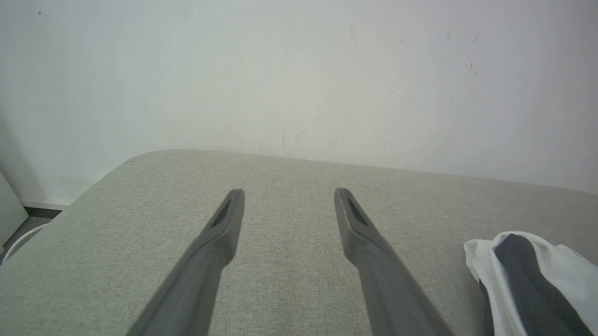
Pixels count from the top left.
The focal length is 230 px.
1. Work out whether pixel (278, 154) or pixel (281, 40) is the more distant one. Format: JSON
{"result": "pixel (278, 154)"}
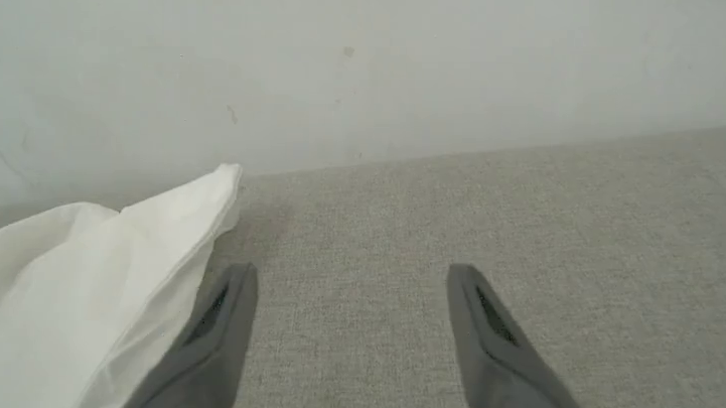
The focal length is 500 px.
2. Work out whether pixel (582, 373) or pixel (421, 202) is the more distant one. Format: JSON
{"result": "pixel (421, 202)"}
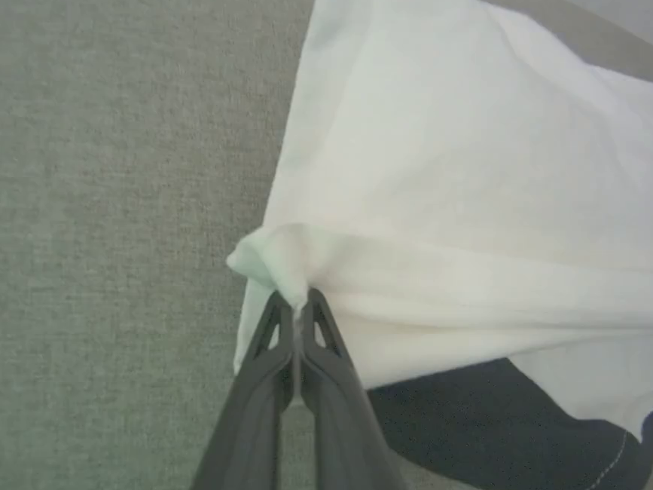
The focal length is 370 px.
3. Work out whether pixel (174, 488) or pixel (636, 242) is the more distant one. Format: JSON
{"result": "pixel (636, 242)"}
